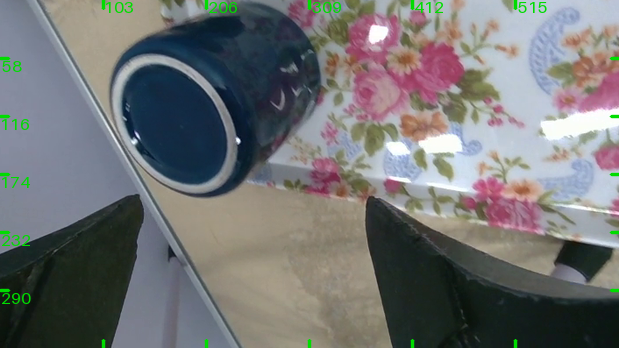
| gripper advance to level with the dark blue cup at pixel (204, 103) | 1.5 inches |
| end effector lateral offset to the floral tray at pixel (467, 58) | Right 4.2 inches |
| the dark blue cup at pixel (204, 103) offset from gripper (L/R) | Left 0.8 inches |
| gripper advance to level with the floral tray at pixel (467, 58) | 3.0 inches |
